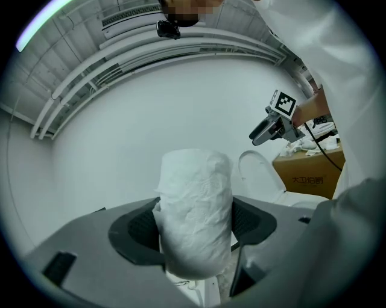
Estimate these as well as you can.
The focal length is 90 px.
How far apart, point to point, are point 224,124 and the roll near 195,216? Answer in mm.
About 1005 millimeters.

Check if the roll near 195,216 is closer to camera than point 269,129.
yes

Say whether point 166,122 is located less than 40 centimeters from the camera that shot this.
no

